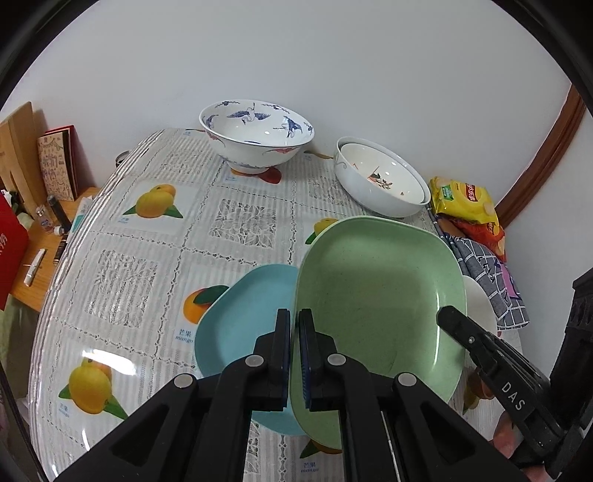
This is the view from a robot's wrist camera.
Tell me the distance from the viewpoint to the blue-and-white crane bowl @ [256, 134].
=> 0.372 meters.
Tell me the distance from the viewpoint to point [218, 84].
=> 0.318 meters.
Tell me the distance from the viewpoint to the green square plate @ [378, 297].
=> 0.160 meters.
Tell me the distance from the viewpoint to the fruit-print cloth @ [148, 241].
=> 0.227 meters.
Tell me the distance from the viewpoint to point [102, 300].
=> 0.175 meters.
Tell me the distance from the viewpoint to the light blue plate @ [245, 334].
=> 0.195 meters.
